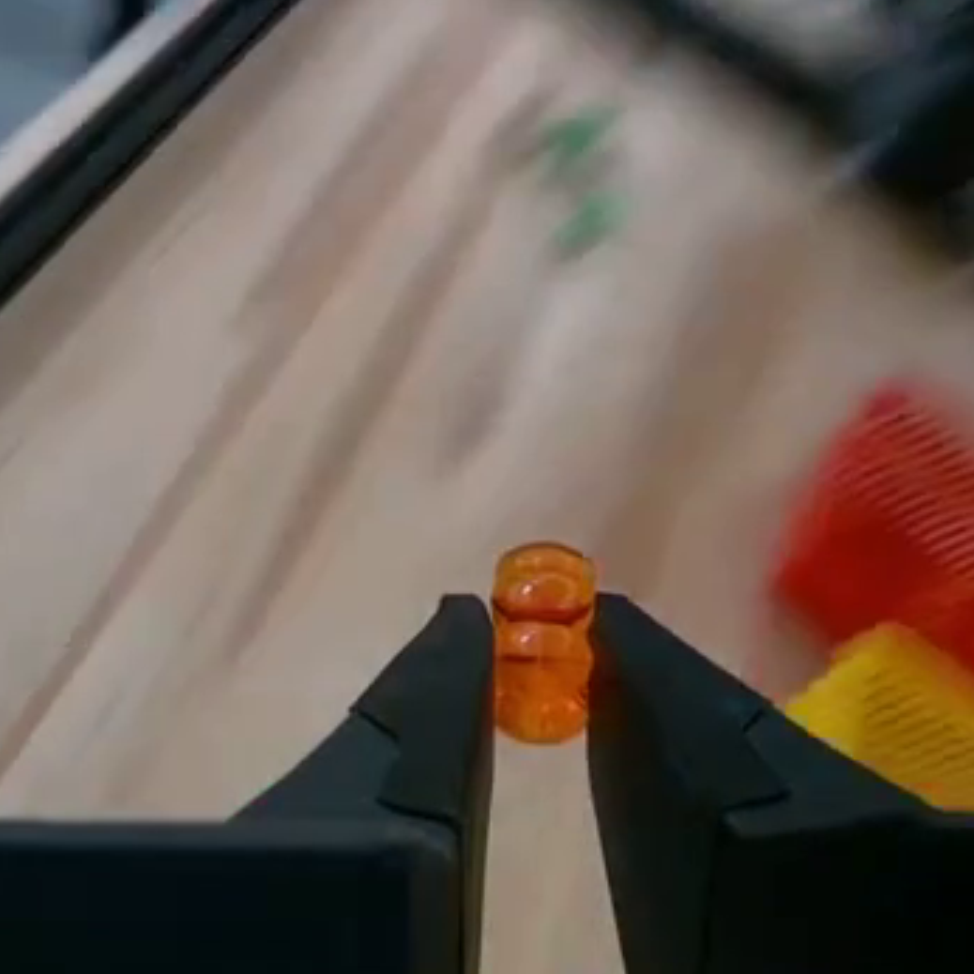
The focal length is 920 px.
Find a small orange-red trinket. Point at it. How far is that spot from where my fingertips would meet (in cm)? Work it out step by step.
Where the fingertips would meet: at (538, 645), depth ≈ 11.0 cm
Small orange-red trinket: at (544, 586), depth ≈ 10.4 cm
Ahead = object depth - fingertip depth = 10.4 - 11.0 = -0.6 cm
Right of the fingertips ≈ 0.0 cm
Down from the fingertips ≈ -0.8 cm
Distance = sqrt(ahead^2 + right^2 + down^2) = sqrt((-0.6)^2 + 0.0^2 + (-0.8)^2) = 1.0 cm
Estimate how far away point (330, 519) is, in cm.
34.5
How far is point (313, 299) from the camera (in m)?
0.387
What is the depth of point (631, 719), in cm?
7.9
